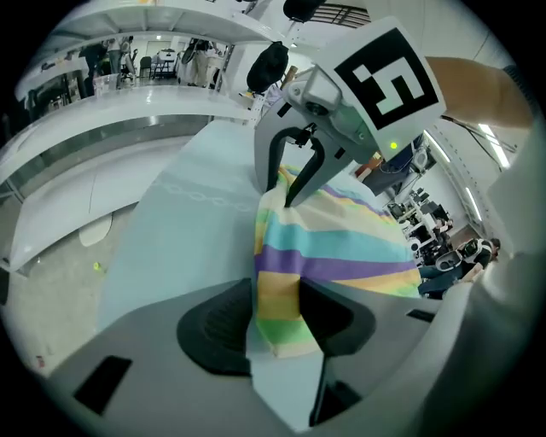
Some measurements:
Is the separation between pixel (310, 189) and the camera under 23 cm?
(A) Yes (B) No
A
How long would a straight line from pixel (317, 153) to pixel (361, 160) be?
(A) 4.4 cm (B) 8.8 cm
A
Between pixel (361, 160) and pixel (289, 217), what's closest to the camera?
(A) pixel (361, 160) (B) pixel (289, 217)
A
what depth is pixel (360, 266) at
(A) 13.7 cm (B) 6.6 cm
A
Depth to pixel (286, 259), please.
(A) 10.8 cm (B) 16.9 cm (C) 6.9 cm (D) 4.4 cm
A
